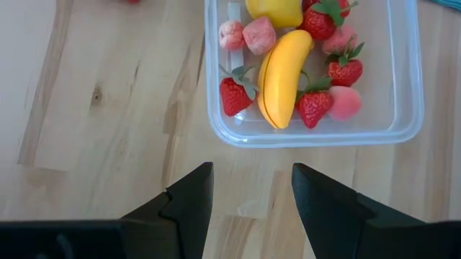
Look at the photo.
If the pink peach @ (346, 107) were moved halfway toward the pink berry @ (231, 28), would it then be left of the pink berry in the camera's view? no
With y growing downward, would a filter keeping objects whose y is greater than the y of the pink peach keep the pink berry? no
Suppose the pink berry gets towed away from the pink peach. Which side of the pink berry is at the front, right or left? left
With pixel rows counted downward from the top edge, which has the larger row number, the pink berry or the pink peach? the pink peach
